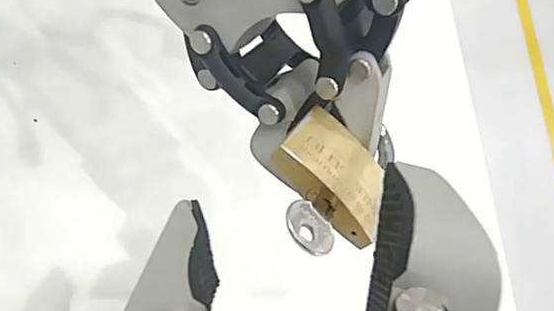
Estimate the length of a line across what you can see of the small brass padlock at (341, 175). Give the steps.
Real size ≈ 2.7 cm
Endpoints: (314, 204), (366, 149)
Apparent size = √((366 - 314)² + (204 - 149)²) = 76 px
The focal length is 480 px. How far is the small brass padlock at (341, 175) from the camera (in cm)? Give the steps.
Distance = focal length · real size / apparent size = 480 · 2.7 / 76 = 17.1 cm
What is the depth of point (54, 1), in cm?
29.8
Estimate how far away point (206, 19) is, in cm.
15.5
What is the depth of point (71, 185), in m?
0.291
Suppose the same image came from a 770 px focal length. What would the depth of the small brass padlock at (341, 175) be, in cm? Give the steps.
Distance = focal length · real size / apparent size = 770 · 2.7 / 76 = 27.4 cm
